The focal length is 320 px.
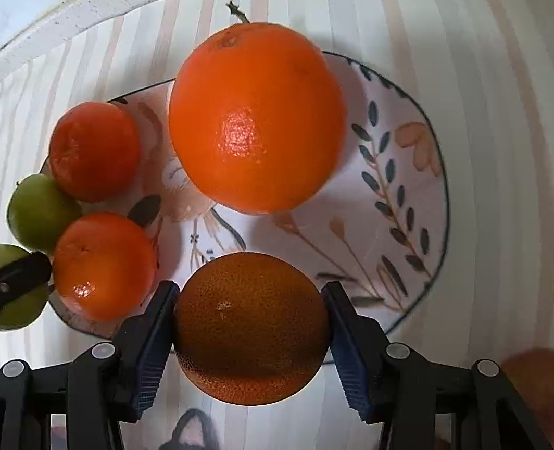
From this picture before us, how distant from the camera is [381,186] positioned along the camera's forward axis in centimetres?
15.7

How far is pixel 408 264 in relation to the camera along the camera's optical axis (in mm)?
140

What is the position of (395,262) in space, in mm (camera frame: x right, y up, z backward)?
(56, -18, -146)

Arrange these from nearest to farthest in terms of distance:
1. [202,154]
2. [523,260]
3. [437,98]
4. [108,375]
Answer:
[108,375], [202,154], [523,260], [437,98]

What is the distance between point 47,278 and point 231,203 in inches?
4.59

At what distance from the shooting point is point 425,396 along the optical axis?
0.059m

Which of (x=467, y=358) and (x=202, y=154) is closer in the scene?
(x=202, y=154)

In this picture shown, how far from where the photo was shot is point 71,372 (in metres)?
0.060

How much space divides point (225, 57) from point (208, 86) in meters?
0.013

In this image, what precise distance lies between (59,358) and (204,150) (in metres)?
0.241

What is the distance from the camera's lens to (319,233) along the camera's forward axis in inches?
6.51

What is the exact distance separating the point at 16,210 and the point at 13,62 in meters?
0.287

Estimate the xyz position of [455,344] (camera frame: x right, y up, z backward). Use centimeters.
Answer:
(9.7, -6.5, -14.7)

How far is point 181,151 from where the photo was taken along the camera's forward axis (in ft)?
0.408

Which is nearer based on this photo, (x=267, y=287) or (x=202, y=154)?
(x=267, y=287)

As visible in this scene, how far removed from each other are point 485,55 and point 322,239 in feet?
0.522

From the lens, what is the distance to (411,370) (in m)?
0.068

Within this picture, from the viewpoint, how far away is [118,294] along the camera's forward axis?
0.153m

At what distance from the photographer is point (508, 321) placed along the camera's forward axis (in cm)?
14.0

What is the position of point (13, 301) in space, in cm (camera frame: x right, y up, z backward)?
(-13.7, -4.3, -12.4)

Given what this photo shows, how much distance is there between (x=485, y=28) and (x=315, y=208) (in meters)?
0.172

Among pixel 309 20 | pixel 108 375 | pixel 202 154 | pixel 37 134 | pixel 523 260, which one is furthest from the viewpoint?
pixel 37 134
